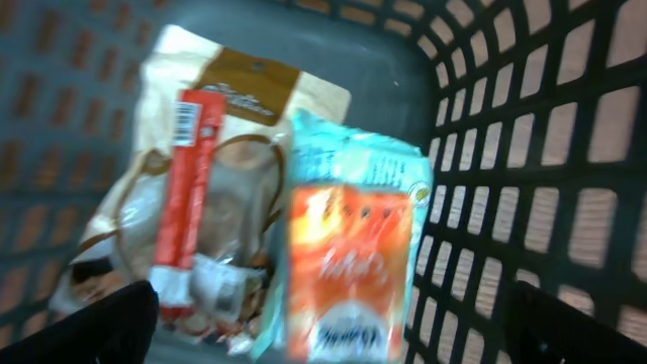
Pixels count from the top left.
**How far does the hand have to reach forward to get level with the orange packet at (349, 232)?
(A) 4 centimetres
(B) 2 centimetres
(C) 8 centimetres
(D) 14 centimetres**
A

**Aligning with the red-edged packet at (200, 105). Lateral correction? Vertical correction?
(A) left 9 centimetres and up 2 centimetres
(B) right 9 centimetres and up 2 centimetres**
A

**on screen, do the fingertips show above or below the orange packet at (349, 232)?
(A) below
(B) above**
A

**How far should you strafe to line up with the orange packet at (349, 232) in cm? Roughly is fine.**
right 1 centimetre

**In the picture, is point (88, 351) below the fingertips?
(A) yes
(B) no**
A

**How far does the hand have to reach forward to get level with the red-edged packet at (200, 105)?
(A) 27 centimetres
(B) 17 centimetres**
B

